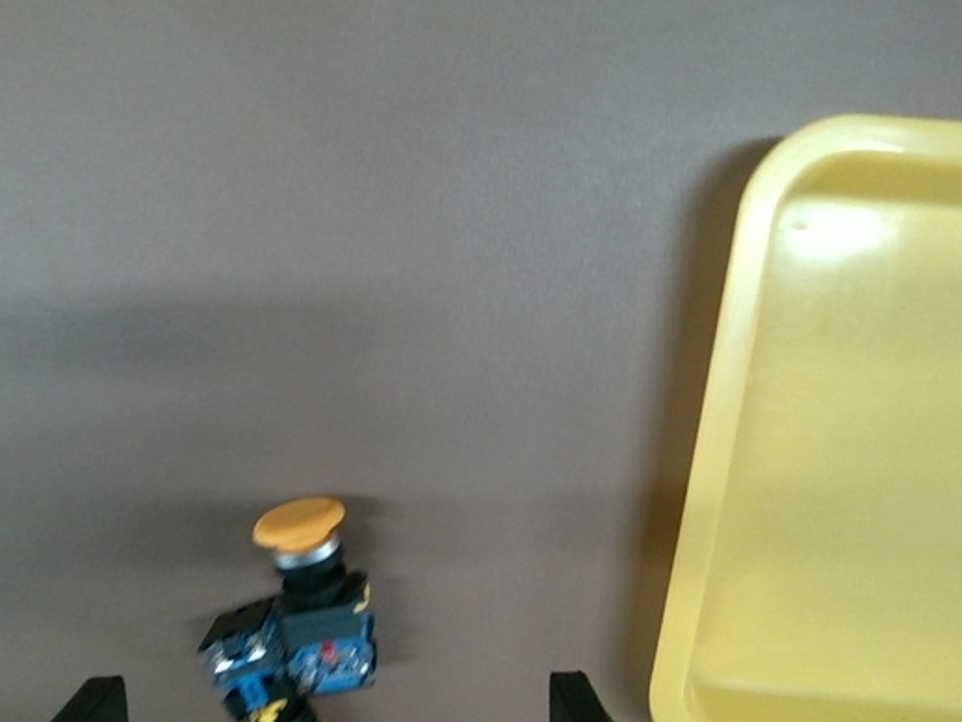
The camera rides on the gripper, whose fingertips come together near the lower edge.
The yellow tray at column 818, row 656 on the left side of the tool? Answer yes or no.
No.
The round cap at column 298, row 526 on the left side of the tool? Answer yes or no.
Yes.
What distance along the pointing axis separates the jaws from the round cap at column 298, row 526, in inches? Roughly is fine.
5
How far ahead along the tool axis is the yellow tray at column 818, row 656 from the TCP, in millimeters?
151
